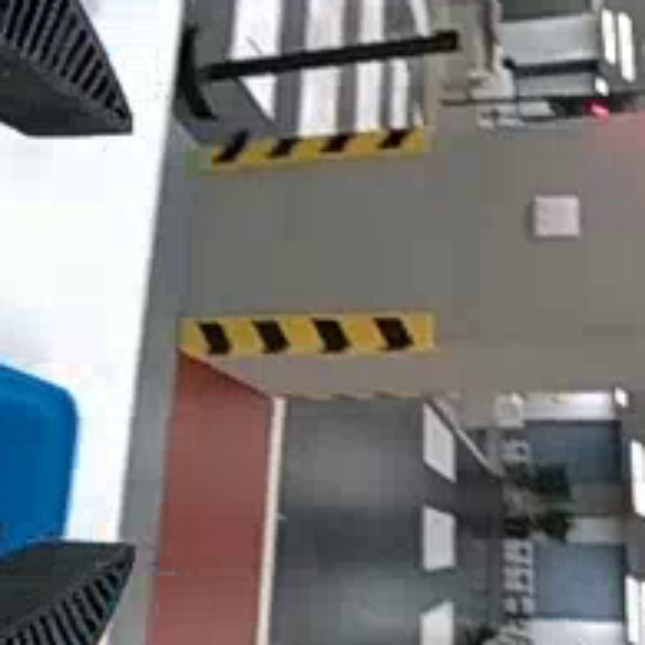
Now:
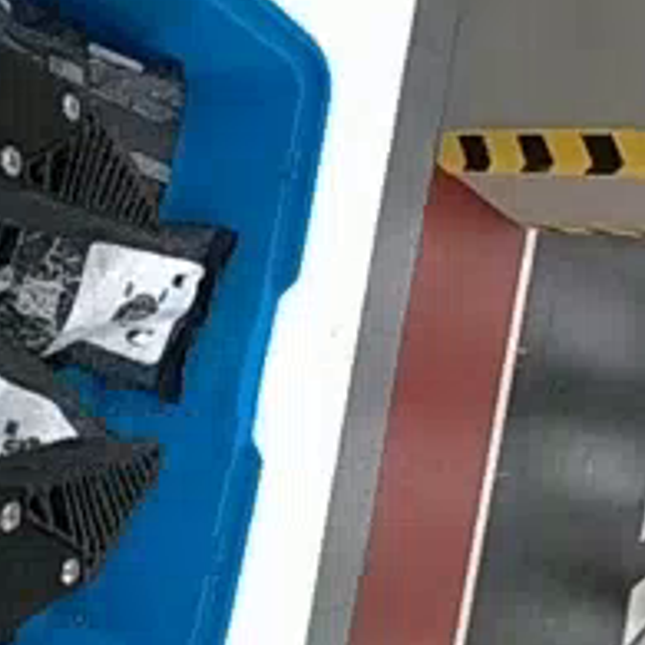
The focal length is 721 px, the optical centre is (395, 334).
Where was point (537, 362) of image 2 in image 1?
[297, 520]
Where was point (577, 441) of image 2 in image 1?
[346, 594]
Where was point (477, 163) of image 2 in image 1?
[220, 347]
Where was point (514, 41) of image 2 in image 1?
[245, 238]
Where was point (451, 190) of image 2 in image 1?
[197, 372]
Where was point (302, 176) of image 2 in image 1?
[60, 495]
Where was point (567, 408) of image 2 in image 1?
[333, 563]
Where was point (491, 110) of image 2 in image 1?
[227, 300]
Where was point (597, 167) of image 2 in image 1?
[328, 346]
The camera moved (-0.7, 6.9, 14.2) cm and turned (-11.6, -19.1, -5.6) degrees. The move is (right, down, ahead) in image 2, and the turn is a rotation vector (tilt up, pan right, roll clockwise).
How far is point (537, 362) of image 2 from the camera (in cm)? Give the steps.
In image 1: (297, 520)
Lens distortion: small
Without the rotation = (297, 520) rotated by (11.6, 19.1, 5.6) degrees = (529, 371)
Disparity in y = 371 - 362 = 9 px, too small to triangulate
Depth ~ 339.5 cm
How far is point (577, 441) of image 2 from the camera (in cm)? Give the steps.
In image 1: (346, 594)
Lens distortion: small
Without the rotation = (346, 594) rotated by (11.6, 19.1, 5.6) degrees = (570, 448)
Disparity in x = 570 - 577 = -7 px, too small to triangulate
Depth ~ 414.9 cm
